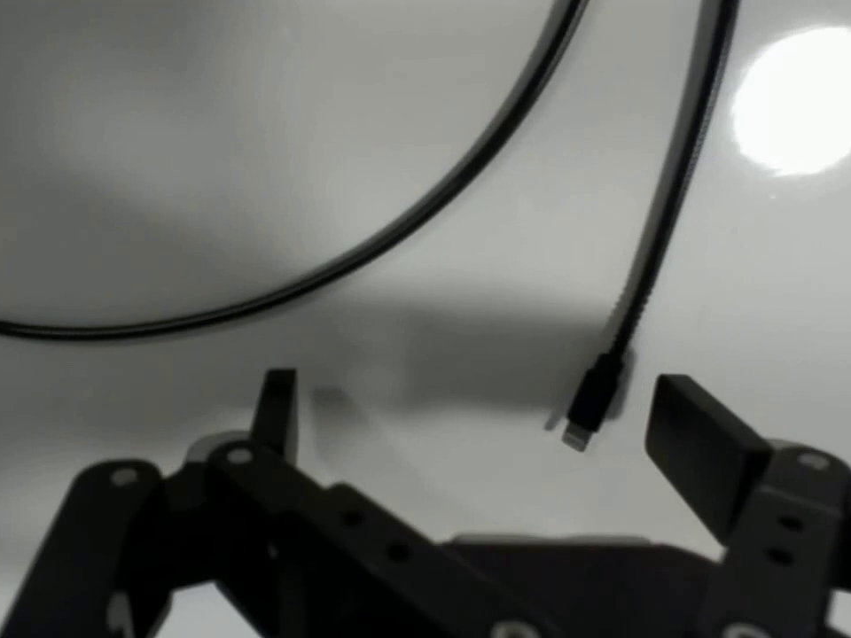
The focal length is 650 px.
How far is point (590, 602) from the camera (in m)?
0.085
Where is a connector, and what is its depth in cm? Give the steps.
Position in the image: (595, 392)
Edges: (570, 447), (614, 354)
Span in pixels = √((614 − 570)² + (447 − 354)²) = 103 px
Actual span ≈ 2.7 cm
Depth = focal length × actual span / span in pixels = 650 × 2.7 / 103 = 17.0 cm
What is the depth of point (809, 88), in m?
0.143
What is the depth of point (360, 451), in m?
0.181
